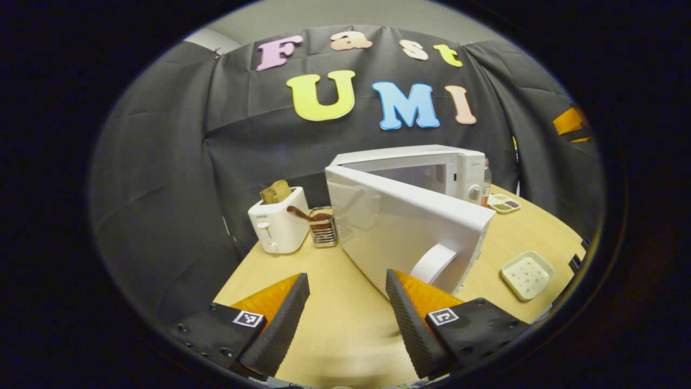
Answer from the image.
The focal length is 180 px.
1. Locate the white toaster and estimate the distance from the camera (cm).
(276, 227), 45 cm
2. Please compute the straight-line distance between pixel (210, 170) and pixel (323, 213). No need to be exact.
Approximately 65 cm.
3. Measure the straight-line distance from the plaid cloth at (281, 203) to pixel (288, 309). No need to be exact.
I don't see any plaid cloth in this image.
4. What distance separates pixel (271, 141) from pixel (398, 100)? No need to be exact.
Approximately 69 cm.
